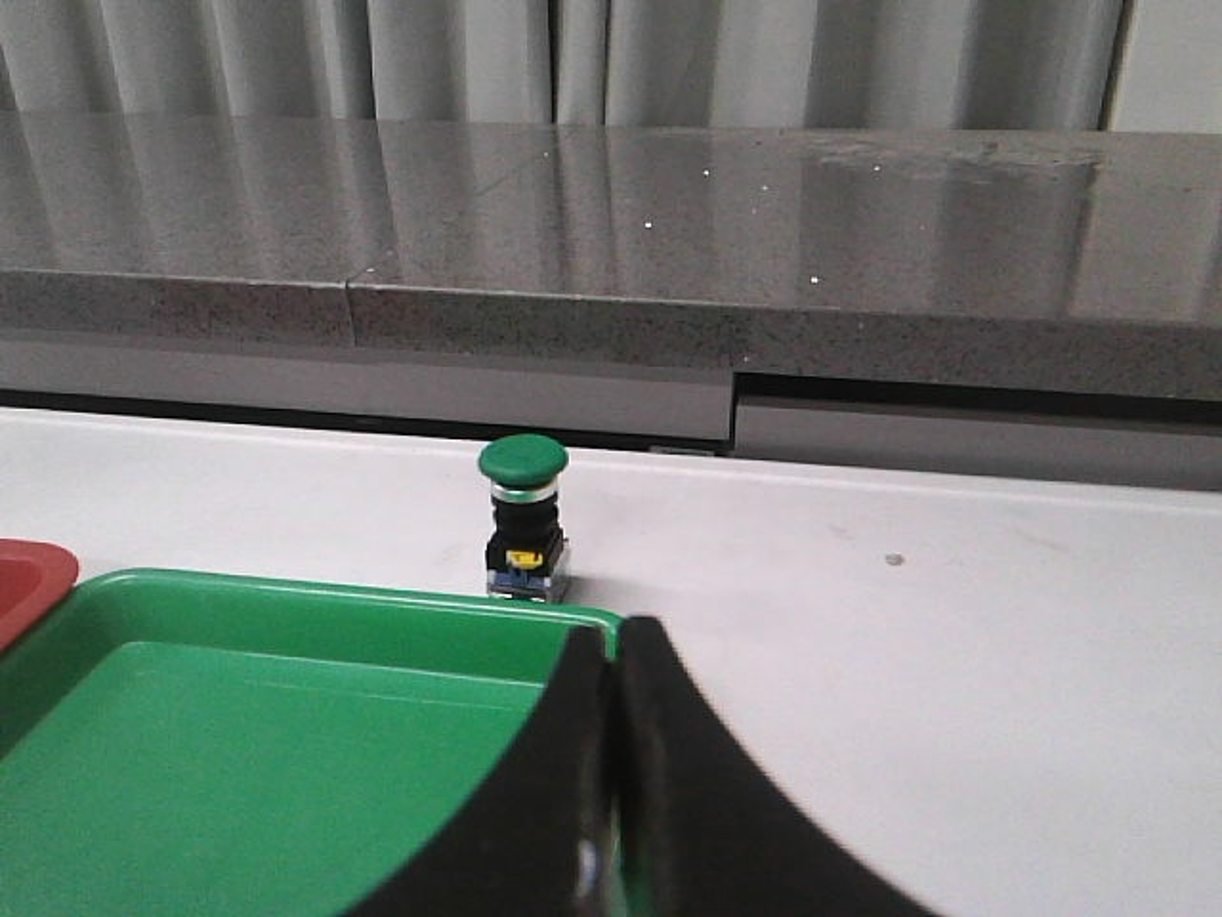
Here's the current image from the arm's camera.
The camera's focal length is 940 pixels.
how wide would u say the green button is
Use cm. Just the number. 3.6
